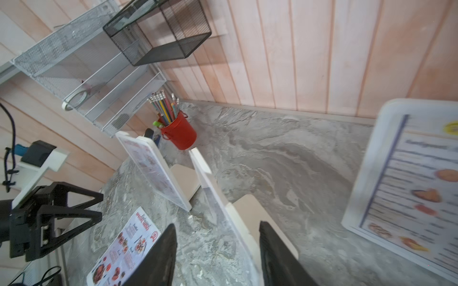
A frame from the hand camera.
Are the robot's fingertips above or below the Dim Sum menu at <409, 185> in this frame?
Below
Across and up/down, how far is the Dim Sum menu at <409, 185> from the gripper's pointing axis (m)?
Right 0.221 m; down 0.040 m
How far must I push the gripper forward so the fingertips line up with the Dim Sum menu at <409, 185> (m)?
0.085 m
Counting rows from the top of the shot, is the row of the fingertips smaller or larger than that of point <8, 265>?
Smaller
